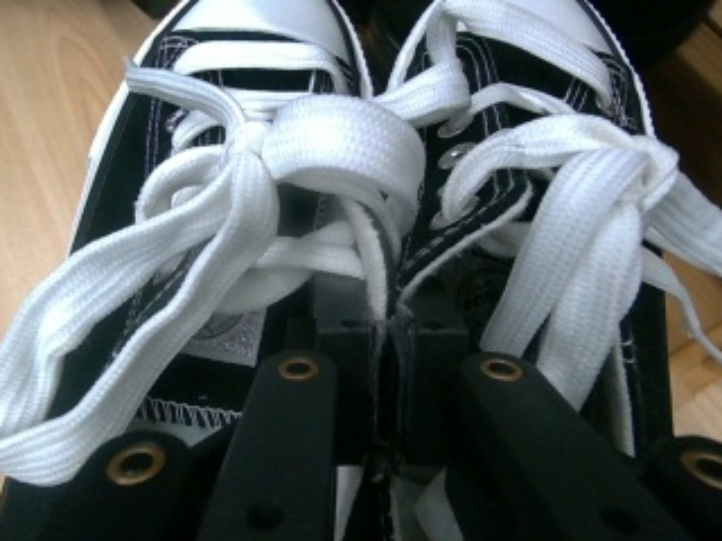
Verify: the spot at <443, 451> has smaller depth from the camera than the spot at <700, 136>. yep
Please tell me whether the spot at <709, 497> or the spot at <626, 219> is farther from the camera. the spot at <626, 219>
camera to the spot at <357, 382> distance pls approximately 8.1 centimeters
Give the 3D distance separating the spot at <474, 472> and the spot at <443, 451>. approximately 1.1 centimeters
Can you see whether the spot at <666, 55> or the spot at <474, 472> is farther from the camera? the spot at <666, 55>
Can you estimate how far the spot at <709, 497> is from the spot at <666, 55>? approximately 35.8 centimeters
